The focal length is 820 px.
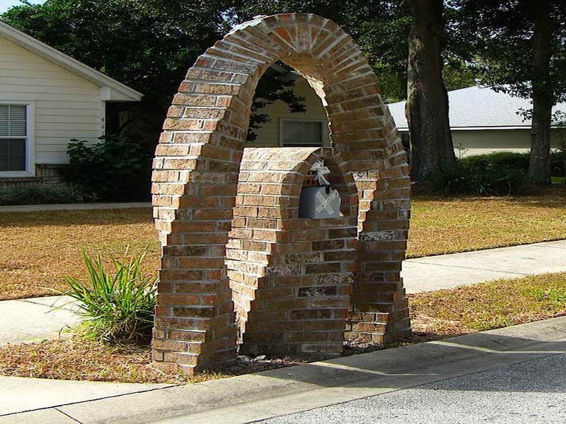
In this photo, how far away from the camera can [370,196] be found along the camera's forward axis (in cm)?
632

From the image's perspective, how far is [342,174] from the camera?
6086 mm

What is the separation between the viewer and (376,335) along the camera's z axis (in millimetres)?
6320

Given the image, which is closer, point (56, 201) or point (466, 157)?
point (56, 201)

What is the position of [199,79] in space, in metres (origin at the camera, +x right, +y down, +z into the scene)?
(-0.55, -0.88, 5.40)

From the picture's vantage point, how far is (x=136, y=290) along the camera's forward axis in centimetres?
636

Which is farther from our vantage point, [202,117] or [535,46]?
[535,46]

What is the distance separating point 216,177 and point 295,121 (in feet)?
62.1

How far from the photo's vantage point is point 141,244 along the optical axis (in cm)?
1149

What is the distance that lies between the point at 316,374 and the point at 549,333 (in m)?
2.51

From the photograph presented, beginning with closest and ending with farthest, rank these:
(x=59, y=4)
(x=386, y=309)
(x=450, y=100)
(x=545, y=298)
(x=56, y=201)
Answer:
(x=386, y=309) → (x=545, y=298) → (x=56, y=201) → (x=59, y=4) → (x=450, y=100)

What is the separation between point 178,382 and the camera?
16.9 feet

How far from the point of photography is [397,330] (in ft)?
21.1

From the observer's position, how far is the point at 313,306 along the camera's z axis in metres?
5.83

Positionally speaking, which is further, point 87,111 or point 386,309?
point 87,111

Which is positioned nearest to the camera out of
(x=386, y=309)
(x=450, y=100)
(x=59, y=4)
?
(x=386, y=309)

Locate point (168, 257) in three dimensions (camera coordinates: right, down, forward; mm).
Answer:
(-726, 290, 5199)

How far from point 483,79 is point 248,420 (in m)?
23.4

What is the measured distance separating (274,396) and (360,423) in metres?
0.67

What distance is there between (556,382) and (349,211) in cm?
185

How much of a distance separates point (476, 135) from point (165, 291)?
3229 cm

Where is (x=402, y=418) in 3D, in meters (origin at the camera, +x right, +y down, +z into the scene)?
(0.69, 1.19, 4.70)

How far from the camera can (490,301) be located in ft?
26.4
